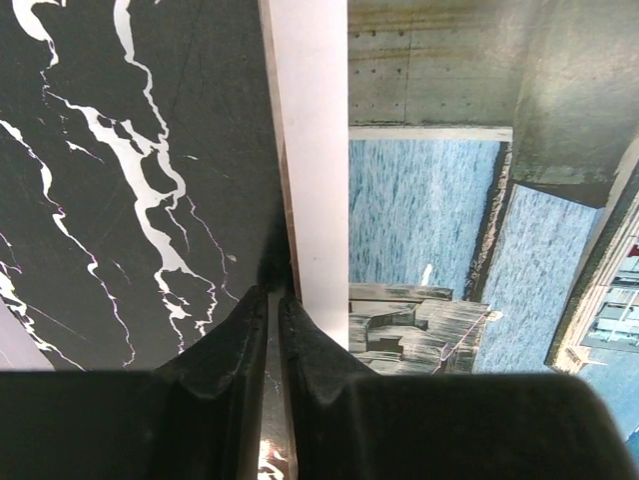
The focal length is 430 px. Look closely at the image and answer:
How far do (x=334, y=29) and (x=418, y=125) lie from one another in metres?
0.027

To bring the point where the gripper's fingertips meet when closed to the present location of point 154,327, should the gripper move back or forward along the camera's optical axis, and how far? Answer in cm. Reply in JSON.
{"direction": "forward", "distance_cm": 2.9}

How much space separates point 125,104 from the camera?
0.356ft

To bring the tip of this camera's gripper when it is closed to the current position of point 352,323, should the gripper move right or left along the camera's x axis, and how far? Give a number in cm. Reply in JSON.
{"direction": "right", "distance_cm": 2.7}

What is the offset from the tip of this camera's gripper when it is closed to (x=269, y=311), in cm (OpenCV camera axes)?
(-0.2, 0.6, 0.6)

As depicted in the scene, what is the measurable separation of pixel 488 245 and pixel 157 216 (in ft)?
0.318

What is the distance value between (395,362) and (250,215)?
7.2 centimetres

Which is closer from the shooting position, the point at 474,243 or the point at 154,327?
the point at 474,243

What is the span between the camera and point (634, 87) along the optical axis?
86 millimetres

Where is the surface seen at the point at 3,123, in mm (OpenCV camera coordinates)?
(-94, -35, 119)

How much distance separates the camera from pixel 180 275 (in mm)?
152

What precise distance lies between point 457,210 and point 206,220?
0.236ft

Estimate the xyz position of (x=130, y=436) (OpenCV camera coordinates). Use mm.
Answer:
(-14, 14, 30)

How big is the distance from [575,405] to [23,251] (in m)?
0.186

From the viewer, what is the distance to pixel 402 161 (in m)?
0.104

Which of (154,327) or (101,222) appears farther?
(154,327)

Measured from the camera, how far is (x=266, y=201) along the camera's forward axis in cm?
12.2

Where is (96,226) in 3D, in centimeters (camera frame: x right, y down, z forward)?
(-7.7, -0.5, 14.2)

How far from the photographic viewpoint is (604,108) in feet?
0.292

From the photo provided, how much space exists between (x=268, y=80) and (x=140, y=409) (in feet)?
0.270

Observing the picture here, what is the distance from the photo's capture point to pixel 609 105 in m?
0.088

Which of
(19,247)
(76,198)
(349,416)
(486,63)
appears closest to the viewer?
(349,416)

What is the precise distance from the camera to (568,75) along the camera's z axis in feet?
0.283

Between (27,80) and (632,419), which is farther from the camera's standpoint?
(632,419)

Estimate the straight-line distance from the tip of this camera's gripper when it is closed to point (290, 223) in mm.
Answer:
36

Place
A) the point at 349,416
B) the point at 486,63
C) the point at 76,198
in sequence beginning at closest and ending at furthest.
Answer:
the point at 349,416 < the point at 486,63 < the point at 76,198

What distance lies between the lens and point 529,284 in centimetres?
12.0
